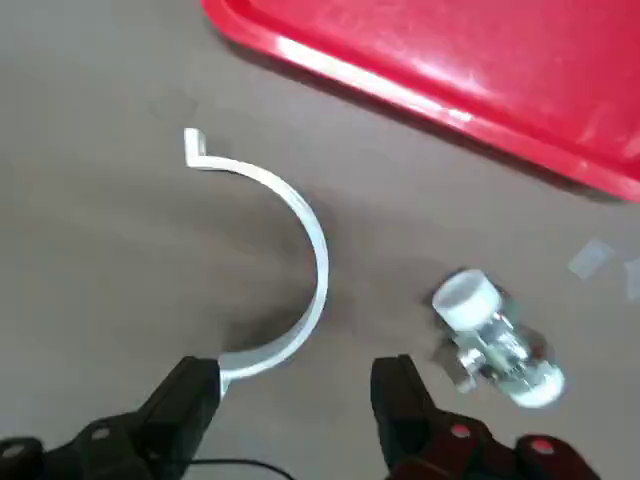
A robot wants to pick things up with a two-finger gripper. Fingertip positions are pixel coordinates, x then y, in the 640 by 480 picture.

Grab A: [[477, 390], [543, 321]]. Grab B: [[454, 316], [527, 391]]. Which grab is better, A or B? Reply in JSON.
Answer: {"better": "A", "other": "finger_hits_object"}

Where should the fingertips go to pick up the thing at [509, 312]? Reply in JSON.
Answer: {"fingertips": [[427, 368], [524, 311]]}

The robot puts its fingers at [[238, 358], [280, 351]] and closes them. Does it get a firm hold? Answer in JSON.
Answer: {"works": false, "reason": "too_narrow"}

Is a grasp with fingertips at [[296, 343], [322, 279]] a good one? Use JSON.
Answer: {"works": false, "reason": "too_narrow"}

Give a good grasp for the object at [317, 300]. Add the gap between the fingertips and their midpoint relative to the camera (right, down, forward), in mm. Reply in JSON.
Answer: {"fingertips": [[279, 303], [351, 302]], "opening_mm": 55, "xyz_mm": [-6, 45, 295]}

